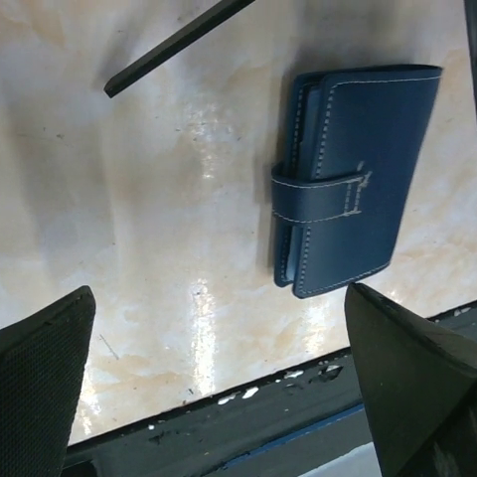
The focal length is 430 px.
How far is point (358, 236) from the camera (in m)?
0.21
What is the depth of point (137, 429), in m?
0.24
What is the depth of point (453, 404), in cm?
7.9
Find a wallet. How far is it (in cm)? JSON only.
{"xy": [360, 109], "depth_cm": 17.4}
